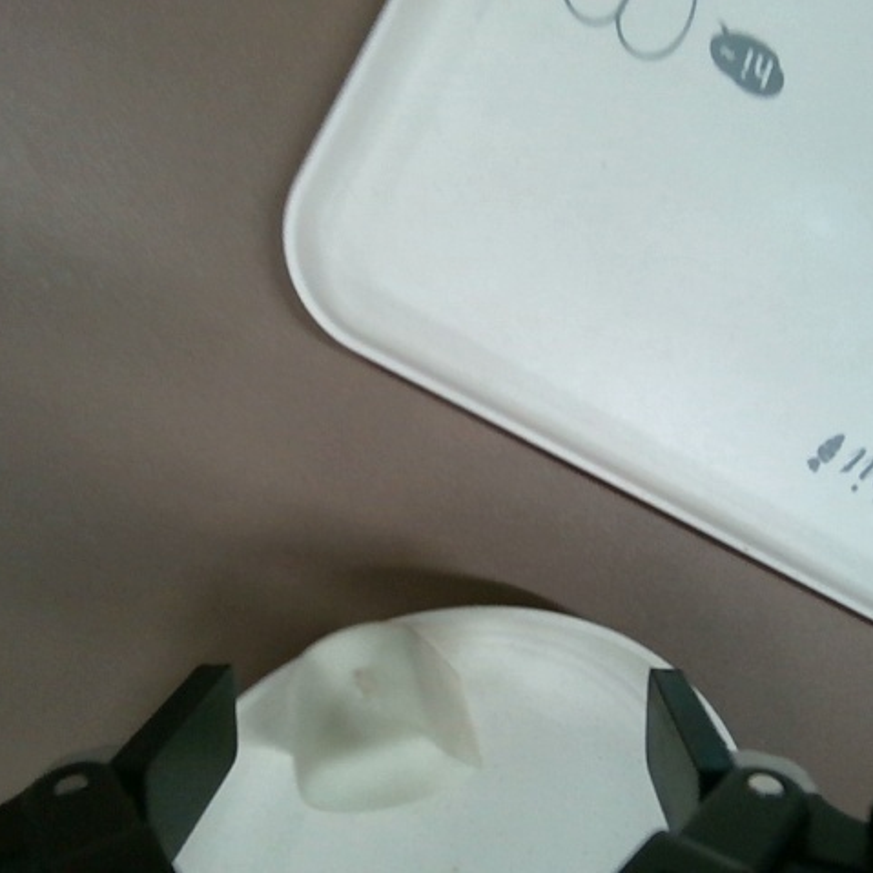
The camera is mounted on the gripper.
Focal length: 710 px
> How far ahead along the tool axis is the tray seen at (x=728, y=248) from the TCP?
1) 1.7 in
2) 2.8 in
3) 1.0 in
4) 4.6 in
2
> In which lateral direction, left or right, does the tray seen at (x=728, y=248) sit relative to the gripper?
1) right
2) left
1
